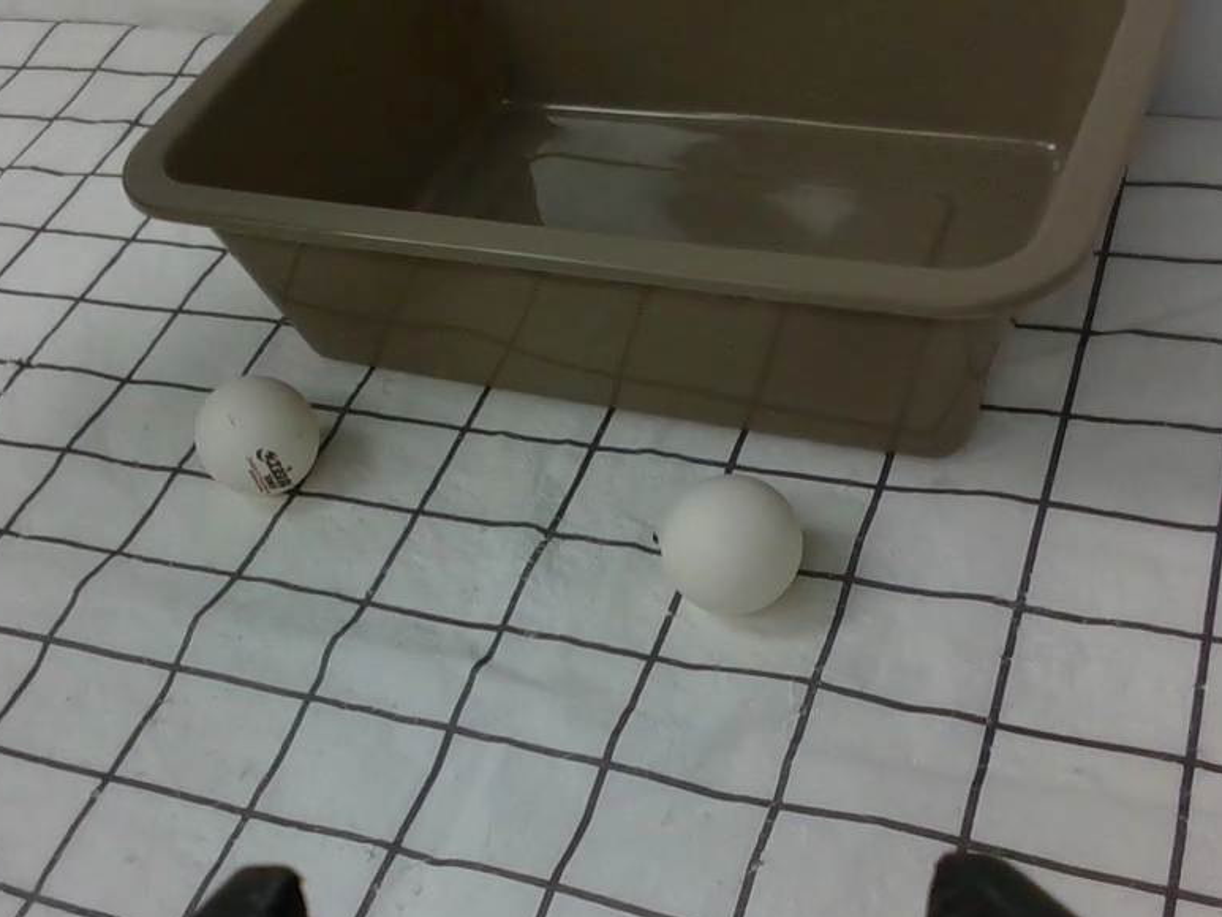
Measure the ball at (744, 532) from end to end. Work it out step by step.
Physical size ≈ 3.9 cm
Endpoints: (683, 594), (781, 496)
Apparent size = sqrt((781 - 683)^2 + (594 - 496)^2) = 139 px
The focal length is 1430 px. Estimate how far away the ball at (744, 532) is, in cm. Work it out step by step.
Distance from the camera = focal length * physical size / apparent size = 1430 * 3.9 / 139 = 40.1 cm
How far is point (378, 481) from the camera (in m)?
0.484
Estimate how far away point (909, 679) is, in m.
0.391
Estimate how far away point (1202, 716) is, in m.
0.367
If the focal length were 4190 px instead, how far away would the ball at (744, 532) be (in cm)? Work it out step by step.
Distance from the camera = focal length * physical size / apparent size = 4190 * 3.9 / 139 = 117.6 cm
